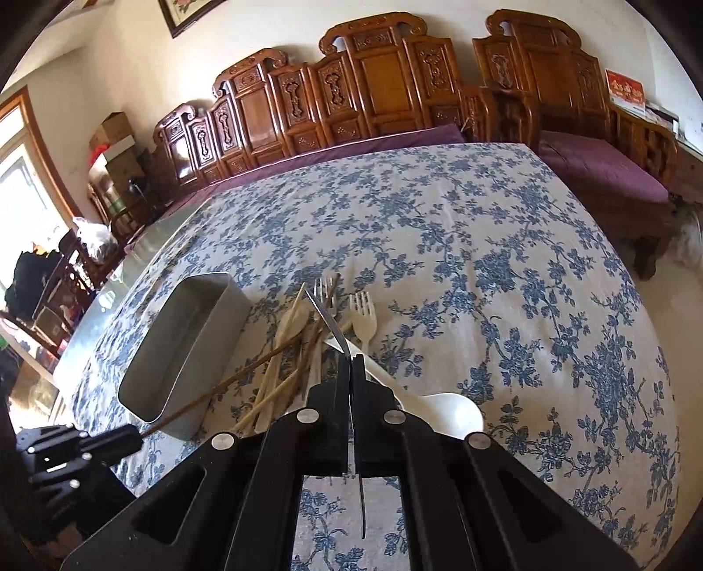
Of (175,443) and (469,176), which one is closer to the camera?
(175,443)

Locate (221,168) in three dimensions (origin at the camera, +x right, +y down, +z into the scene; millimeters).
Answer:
(-809, -808, 1433)

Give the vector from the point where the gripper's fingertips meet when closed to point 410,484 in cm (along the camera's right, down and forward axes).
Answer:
(1.4, 0.9, -7.6)

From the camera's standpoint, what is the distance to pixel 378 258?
0.339 meters

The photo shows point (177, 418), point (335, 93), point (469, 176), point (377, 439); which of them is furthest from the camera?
point (335, 93)

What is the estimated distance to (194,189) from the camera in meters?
1.576

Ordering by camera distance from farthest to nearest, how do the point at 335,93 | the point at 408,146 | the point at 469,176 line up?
the point at 335,93, the point at 408,146, the point at 469,176

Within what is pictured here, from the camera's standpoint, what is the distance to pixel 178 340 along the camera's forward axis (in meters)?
0.337

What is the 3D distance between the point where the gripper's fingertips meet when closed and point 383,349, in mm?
124

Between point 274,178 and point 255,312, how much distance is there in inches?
20.82

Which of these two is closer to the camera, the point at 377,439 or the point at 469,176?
the point at 377,439

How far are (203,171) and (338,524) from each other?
6.326ft

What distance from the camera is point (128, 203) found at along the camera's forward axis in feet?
4.509

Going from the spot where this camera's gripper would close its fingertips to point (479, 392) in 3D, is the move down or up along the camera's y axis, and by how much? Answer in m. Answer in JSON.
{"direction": "down", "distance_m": 0.042}

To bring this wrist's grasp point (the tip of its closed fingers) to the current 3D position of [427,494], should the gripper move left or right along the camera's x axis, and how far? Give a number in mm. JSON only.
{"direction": "right", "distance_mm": 17}

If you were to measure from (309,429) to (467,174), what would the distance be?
1.666 feet

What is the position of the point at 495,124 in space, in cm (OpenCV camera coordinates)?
(39.0, -46.1, 54.0)

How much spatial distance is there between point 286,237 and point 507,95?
0.781 meters

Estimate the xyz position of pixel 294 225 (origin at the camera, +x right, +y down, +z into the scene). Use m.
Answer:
(-0.099, -0.125, 0.461)

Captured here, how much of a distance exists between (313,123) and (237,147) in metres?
0.506

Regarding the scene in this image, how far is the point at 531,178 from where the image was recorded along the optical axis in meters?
0.380

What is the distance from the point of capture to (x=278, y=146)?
127.8 centimetres

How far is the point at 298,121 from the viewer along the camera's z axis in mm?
1169

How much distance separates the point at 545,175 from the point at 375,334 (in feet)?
1.493

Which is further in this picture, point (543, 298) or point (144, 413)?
point (144, 413)

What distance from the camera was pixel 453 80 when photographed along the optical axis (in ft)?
2.817

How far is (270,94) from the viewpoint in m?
1.099
